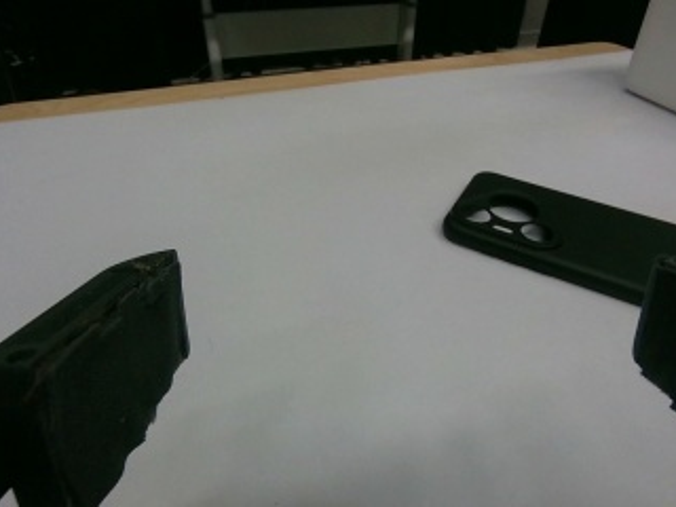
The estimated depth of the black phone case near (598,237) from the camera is 24.8 cm.
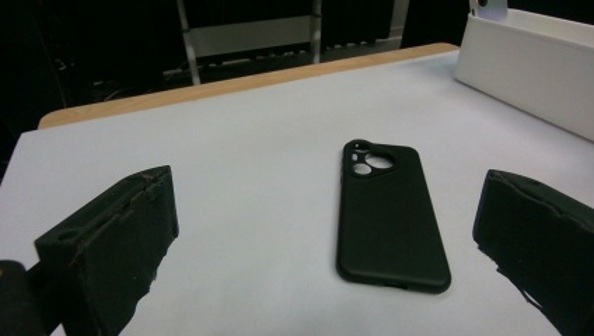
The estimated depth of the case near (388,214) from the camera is 24.4 cm.
